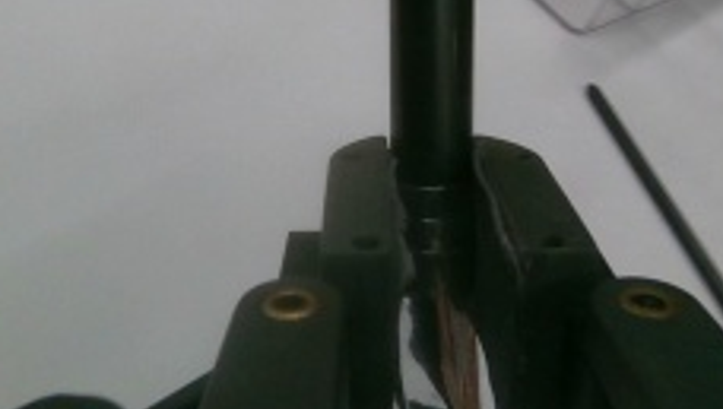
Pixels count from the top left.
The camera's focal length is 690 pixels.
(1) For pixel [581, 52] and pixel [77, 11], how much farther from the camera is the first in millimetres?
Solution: 49
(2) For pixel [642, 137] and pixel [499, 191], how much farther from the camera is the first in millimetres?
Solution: 198
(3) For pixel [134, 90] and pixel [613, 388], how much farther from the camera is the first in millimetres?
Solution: 178
